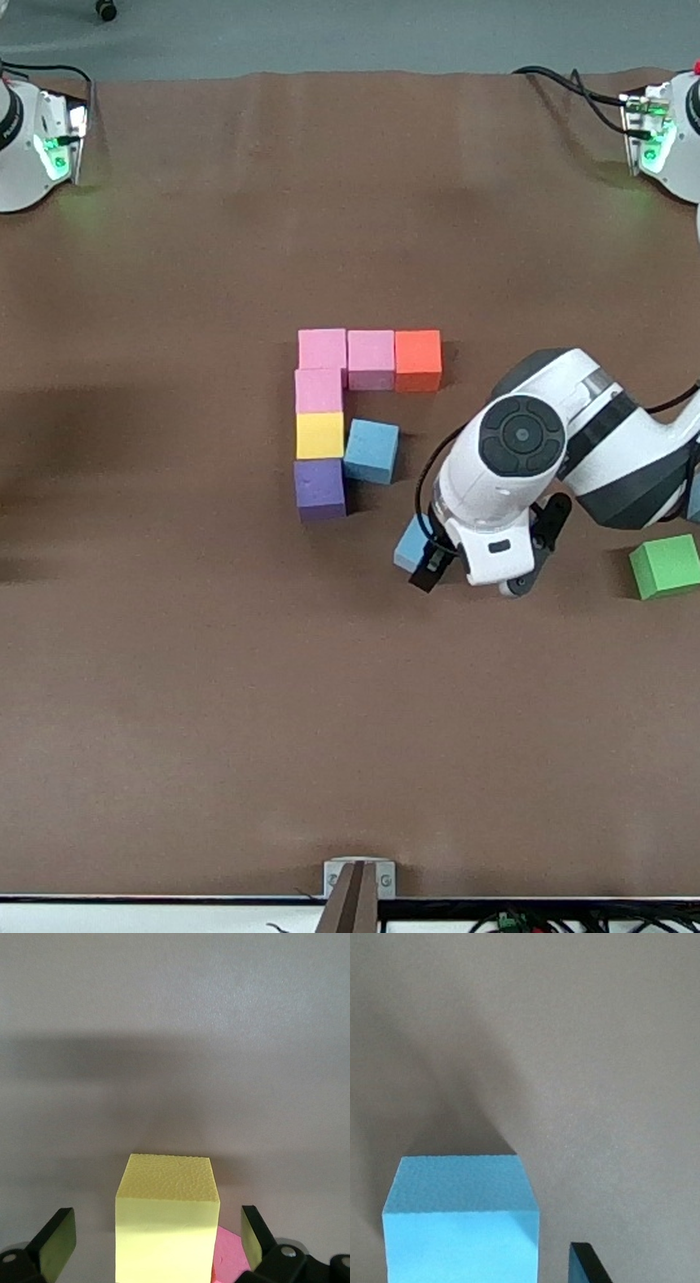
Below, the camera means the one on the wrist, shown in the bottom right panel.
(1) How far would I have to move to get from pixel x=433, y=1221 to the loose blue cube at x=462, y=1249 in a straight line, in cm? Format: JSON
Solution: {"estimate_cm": 1.6}
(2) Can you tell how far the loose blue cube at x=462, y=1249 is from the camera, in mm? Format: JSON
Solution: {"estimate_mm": 156}
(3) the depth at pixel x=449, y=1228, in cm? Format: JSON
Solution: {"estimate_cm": 15.3}
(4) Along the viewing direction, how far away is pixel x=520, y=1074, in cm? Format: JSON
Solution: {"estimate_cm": 20.3}
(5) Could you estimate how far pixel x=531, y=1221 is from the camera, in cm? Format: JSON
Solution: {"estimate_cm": 15.7}
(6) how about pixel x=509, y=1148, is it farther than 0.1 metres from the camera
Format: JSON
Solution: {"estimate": true}
